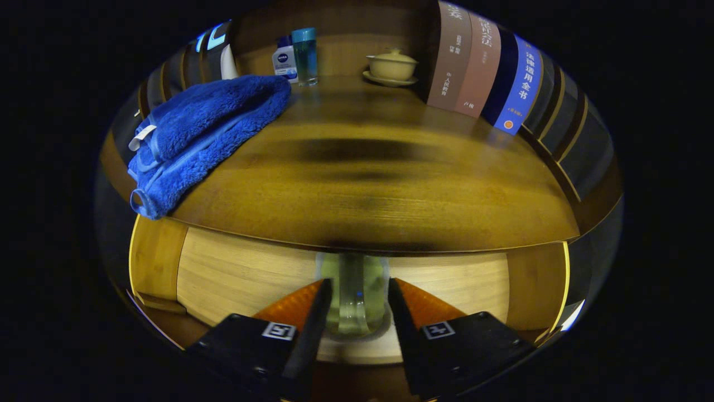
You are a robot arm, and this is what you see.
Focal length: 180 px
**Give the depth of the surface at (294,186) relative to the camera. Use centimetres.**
The camera is 10.4 cm from the surface at (294,186).

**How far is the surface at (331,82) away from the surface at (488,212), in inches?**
About 11.4 in apart.

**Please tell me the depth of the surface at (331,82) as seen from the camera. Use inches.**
Estimated at 8.6 in.

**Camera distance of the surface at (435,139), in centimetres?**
The camera is 13.6 cm from the surface at (435,139).

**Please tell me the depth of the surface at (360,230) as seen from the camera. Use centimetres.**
The surface at (360,230) sits about 9.1 cm away.

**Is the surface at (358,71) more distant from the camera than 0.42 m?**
no

